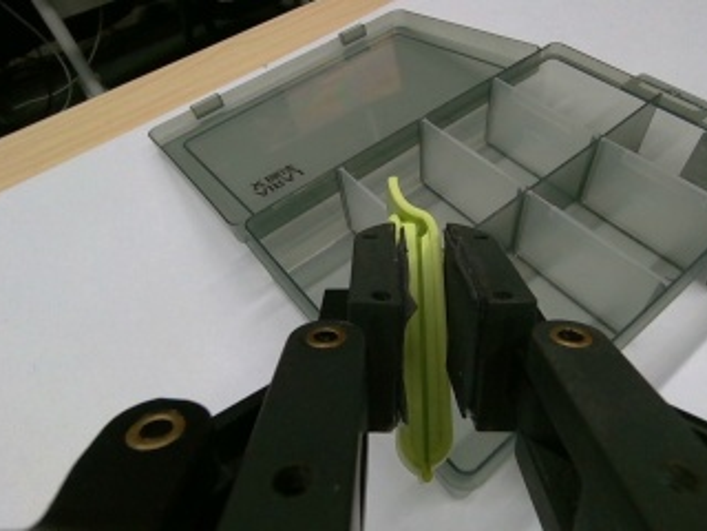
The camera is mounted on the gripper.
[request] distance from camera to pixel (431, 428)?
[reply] 8.8cm
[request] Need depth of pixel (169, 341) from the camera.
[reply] 21.8cm
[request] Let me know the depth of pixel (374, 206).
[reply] 20.0cm
